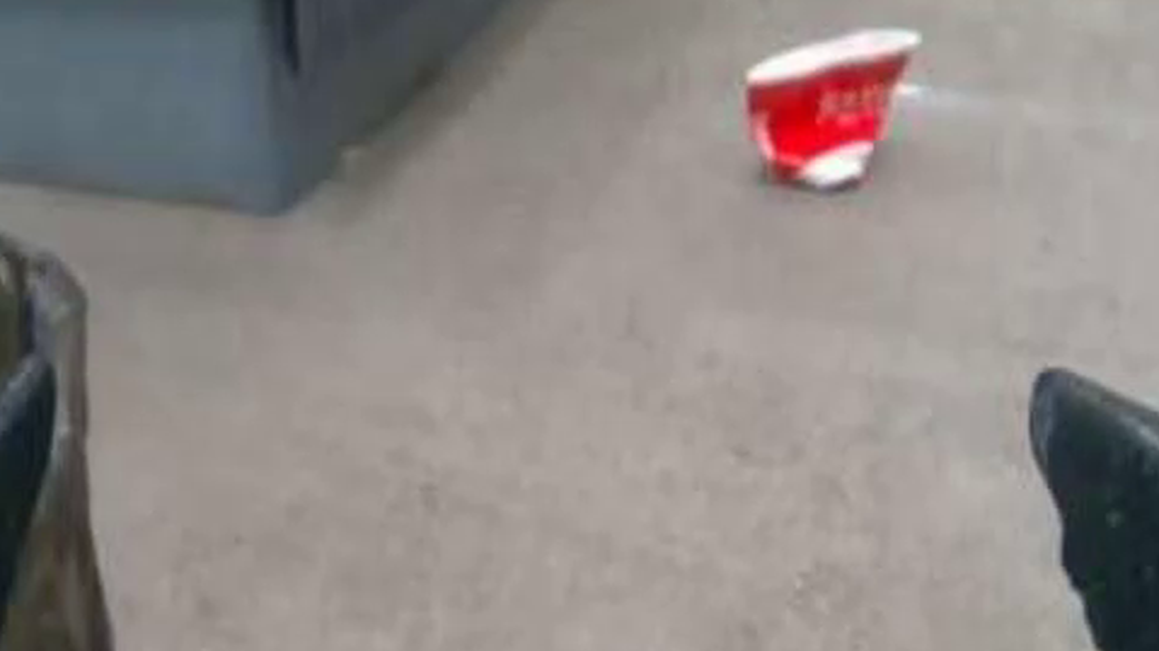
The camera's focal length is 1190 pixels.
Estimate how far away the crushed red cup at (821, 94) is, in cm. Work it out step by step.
True span ≈ 12.4 cm
Endpoints: (753, 67), (886, 121)
Span in pixels = sqrt((886 - 753)^2 + (121 - 67)^2) = 144 px
Depth = focal length * true span / span in pixels = 1190 * 12.4 / 144 = 102.5 cm
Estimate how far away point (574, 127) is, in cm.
114.0
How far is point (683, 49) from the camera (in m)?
1.27
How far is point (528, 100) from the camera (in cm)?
120.2
